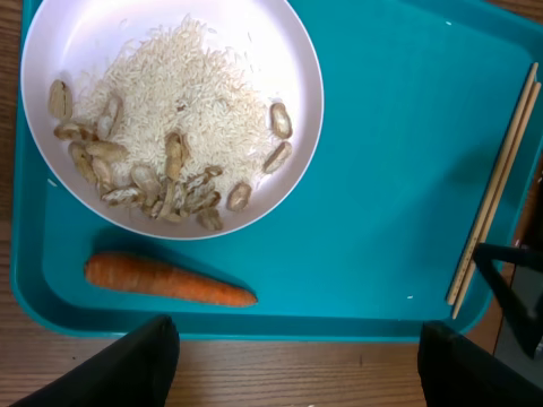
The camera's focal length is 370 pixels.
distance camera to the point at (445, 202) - 33cm
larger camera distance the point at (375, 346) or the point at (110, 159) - the point at (375, 346)
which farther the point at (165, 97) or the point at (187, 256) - the point at (187, 256)
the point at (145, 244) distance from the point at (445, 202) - 26cm
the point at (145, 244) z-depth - 28cm
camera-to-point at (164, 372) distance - 9cm
